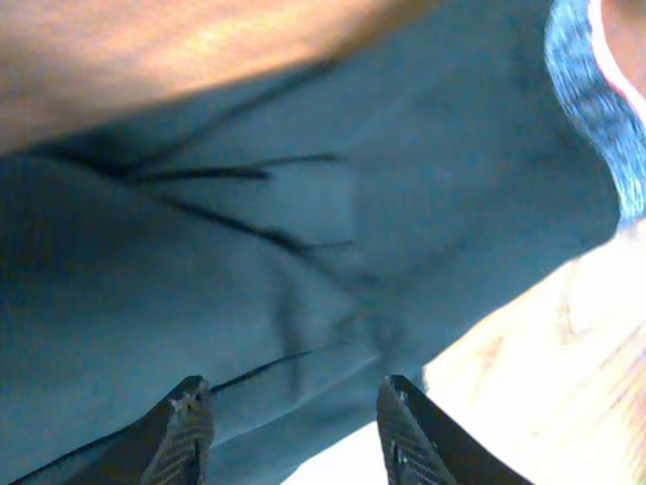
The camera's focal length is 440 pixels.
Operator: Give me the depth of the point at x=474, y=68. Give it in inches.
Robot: 11.0in.
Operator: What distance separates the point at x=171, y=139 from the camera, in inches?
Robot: It's 7.9in away.
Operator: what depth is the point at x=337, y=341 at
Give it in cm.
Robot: About 22.6cm from the camera.
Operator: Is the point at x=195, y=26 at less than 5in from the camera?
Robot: no
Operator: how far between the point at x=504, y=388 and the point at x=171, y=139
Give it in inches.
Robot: I get 9.2in.
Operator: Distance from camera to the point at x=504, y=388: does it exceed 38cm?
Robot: no
